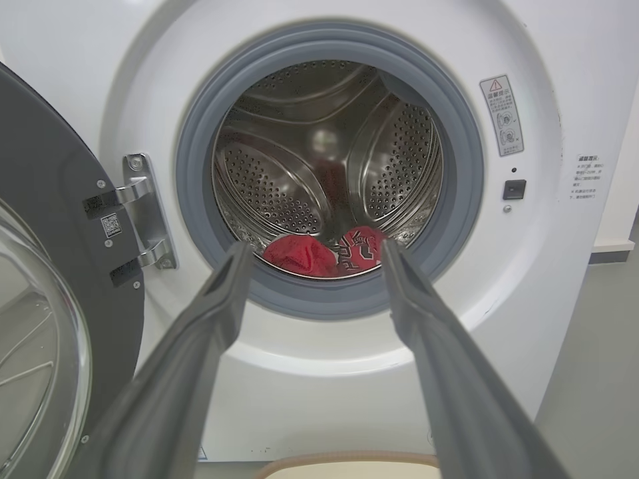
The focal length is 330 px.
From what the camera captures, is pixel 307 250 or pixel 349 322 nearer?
pixel 349 322

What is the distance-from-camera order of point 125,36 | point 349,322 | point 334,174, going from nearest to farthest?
point 125,36 < point 349,322 < point 334,174

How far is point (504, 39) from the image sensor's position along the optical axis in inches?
11.60

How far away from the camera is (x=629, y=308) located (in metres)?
0.85

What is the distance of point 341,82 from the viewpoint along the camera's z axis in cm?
65.6

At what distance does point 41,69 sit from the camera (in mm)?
302

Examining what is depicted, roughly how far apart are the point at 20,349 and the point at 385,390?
0.42m

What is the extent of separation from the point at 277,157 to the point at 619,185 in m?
1.02

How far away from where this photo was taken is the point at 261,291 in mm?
431

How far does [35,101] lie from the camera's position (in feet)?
0.82

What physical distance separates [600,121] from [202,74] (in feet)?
1.30

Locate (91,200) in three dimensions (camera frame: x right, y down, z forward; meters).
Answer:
(-0.211, -0.036, 0.303)

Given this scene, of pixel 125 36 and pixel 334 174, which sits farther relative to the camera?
pixel 334 174

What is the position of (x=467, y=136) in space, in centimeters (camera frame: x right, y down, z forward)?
(15.4, -10.8, 33.9)

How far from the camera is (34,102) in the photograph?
0.822 feet

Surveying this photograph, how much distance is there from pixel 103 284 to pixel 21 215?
0.316 feet

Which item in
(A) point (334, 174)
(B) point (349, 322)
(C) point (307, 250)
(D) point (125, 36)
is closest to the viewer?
(D) point (125, 36)

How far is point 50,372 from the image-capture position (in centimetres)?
28.4

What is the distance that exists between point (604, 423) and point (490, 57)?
69.8cm

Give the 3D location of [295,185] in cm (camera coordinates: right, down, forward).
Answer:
(-5.6, -12.6, 76.6)

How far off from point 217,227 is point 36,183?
0.18 metres

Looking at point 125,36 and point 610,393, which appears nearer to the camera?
point 125,36

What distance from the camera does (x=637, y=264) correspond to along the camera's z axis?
3.389 ft
